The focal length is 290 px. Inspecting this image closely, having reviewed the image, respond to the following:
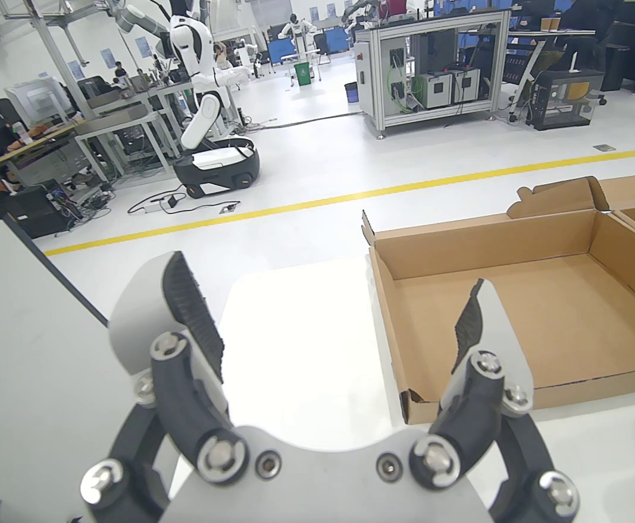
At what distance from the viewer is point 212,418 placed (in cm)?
7.0

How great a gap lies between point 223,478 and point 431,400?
0.900 feet

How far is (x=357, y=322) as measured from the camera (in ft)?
1.261

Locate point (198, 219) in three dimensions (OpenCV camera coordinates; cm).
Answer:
(-93.4, -32.9, 226.4)

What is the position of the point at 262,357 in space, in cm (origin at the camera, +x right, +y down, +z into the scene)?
(-7.0, 12.4, 36.5)

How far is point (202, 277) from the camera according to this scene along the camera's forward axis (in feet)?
5.544

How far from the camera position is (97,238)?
2346mm

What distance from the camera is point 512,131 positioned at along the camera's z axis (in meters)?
2.422

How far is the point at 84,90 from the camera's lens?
3410mm

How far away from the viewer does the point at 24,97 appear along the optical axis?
109.68 inches

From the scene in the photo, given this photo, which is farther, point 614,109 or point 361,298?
point 614,109

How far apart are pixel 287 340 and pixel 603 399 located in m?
0.340

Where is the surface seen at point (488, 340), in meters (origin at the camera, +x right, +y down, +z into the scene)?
(0.053, 0.025, 0.085)

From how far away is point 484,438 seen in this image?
62 mm

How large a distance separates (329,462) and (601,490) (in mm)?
291

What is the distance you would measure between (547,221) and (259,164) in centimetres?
256.9

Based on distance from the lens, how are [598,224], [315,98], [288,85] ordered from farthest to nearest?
[288,85]
[315,98]
[598,224]

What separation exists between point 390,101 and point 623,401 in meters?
3.097

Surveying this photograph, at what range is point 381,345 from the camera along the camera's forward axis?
1.140 feet

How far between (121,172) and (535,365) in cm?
438.7

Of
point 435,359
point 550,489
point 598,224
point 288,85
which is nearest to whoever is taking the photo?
point 550,489

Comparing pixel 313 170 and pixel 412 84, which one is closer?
pixel 313 170

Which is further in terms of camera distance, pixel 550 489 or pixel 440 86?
pixel 440 86
